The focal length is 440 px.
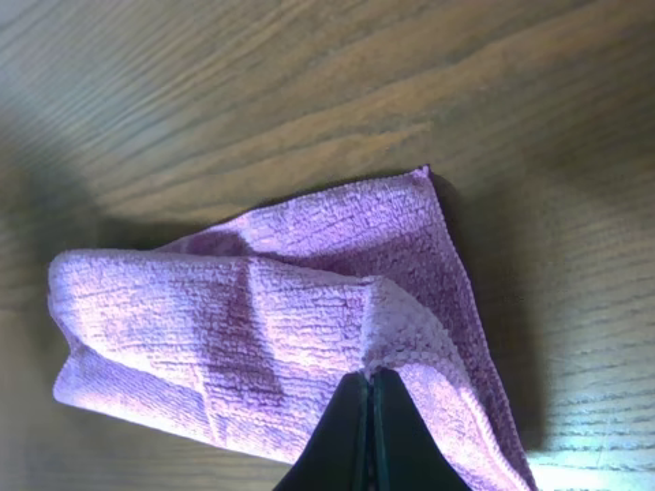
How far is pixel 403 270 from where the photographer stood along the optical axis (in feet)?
0.611

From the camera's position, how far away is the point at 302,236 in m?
0.212

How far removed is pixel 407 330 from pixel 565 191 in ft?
0.265

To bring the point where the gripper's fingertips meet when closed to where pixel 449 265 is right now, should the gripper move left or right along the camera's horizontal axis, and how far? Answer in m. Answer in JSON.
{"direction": "right", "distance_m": 0.041}

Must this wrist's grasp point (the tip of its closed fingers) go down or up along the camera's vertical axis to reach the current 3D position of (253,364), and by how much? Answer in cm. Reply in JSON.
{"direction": "down", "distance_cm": 2.3}

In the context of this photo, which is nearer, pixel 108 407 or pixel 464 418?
pixel 464 418

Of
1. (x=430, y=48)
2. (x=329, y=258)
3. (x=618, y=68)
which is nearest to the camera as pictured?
(x=618, y=68)

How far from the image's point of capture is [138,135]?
0.286m

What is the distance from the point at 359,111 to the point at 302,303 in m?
0.090

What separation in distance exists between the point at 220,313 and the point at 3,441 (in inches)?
12.85

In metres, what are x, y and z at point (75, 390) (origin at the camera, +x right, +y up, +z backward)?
(-0.161, -0.093, -0.297)

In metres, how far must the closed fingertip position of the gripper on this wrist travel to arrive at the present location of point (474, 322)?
0.093

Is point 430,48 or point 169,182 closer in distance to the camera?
point 430,48

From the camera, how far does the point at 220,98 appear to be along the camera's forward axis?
24.6cm

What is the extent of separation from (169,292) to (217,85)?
0.114m

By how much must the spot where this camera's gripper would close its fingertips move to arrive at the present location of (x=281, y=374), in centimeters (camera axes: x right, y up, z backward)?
(-2.9, -2.7, -11.8)

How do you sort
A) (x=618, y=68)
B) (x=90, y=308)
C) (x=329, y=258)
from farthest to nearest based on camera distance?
(x=90, y=308)
(x=329, y=258)
(x=618, y=68)

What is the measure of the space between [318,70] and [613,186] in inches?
5.39

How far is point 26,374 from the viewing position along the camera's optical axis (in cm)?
38.1

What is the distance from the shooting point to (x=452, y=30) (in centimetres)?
17.5

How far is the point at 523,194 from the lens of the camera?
16.3 cm

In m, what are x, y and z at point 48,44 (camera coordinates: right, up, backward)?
(-0.201, 0.146, -0.335)

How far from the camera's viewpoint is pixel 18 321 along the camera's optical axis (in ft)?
1.256

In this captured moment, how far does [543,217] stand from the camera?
0.159 meters

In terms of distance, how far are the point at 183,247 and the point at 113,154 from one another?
9.0cm

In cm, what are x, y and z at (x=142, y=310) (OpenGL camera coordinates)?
(-9.8, -3.5, -24.5)

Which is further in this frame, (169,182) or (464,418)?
(169,182)
